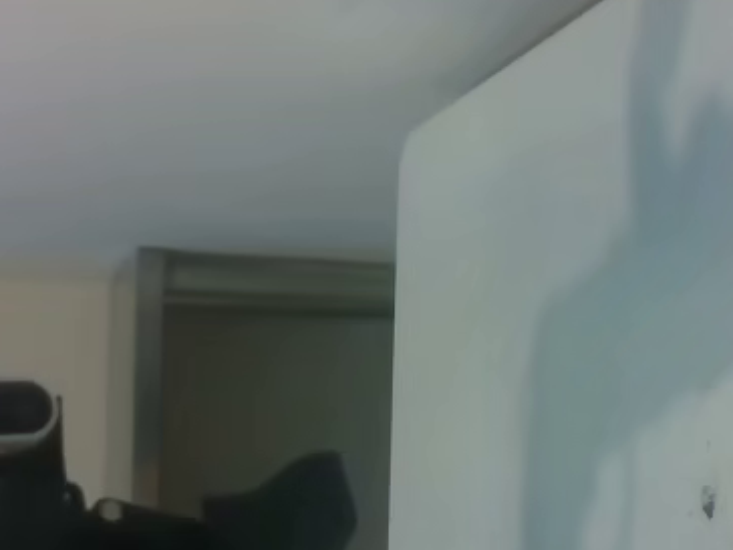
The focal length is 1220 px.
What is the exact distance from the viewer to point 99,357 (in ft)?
3.47

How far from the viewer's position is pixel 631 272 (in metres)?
0.48

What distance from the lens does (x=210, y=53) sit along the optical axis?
2.091ft

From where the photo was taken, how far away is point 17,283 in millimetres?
1055

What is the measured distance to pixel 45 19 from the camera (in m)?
0.60

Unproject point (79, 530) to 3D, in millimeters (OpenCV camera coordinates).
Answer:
(-77, 69, 337)

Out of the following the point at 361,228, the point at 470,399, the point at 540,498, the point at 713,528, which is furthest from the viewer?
the point at 361,228

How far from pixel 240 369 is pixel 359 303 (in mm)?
113

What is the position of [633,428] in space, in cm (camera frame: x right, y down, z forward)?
(10.4, 6.0, 47.2)

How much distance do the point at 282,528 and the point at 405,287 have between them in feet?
1.44

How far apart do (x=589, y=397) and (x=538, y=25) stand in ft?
0.65

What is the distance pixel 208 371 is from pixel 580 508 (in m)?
0.54

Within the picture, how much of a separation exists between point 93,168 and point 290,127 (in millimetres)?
149

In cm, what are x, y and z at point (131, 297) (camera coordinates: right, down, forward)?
(-18.7, 1.8, 100.2)

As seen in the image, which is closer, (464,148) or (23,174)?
(464,148)

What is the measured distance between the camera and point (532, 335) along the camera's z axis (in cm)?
57.6

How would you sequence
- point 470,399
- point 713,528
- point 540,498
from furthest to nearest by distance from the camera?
point 470,399 > point 540,498 > point 713,528

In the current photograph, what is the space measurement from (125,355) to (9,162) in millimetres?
244

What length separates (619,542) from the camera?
47.9cm

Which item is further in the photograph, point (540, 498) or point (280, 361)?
point (280, 361)

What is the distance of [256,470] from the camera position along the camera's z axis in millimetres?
1002

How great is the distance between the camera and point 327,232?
96.5cm

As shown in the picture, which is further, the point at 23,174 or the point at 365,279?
the point at 365,279
